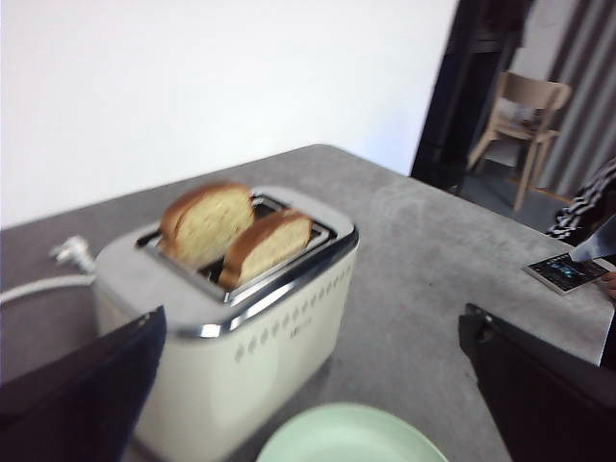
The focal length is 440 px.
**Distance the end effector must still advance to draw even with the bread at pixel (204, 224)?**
About 26.7 cm.

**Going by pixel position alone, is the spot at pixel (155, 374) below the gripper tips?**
Yes.

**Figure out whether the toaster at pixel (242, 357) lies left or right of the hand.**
Left, that's it.

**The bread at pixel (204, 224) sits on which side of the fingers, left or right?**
Left, as far as I can tell.

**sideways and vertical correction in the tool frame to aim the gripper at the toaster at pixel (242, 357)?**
It's 5.9 cm to the left and 14.7 cm down in the gripper's frame.

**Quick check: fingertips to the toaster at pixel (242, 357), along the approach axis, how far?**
17.9 cm along the approach axis.

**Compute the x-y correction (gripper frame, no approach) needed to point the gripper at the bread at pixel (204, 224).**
To line the gripper up with the bread at pixel (204, 224) in its own frame, it should move 10.3 cm to the left and 6.4 cm down.

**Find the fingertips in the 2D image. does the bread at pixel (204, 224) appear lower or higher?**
The bread at pixel (204, 224) is higher in the 2D image.

